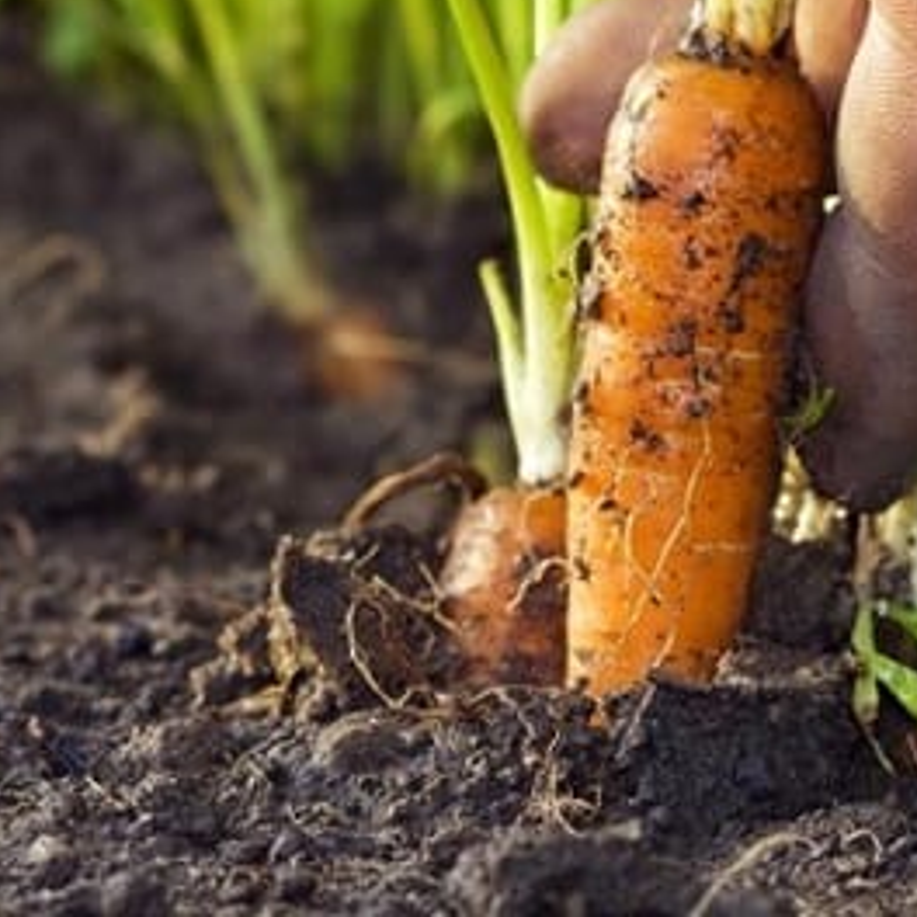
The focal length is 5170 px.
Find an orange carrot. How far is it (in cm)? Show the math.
Pixel: (686, 356)
Endpoints: (637, 682), (727, 50)
Apparent span = √((727 - 637)² + (682 - 50)²) = 638 px
Physical span ≈ 7.5 cm
Distance = focal length · physical span / apparent span = 5170 · 7.5 / 638 = 60.8 cm
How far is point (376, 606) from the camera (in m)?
0.620
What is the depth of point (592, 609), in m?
0.613
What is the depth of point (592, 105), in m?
0.627
